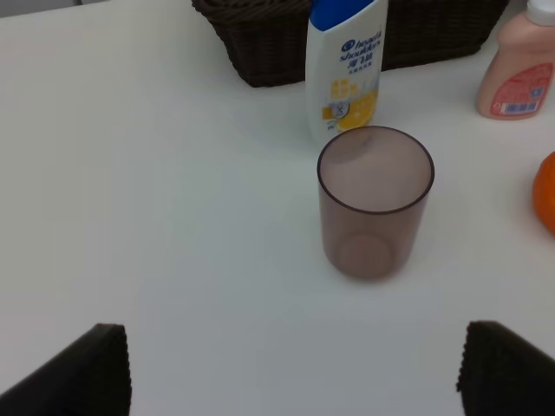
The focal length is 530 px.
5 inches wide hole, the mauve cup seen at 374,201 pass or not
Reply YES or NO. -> YES
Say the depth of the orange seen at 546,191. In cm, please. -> The camera is 38.7 centimetres from the orange seen at 546,191.
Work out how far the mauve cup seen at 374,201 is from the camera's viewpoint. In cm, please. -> The mauve cup seen at 374,201 sits about 36.9 centimetres away.
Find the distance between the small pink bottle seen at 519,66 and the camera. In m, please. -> That's 0.429 metres.
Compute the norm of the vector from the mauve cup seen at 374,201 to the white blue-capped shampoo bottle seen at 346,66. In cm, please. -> That's roughly 9.6 centimetres.
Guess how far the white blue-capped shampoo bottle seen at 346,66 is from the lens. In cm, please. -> Looks like 36.7 centimetres.
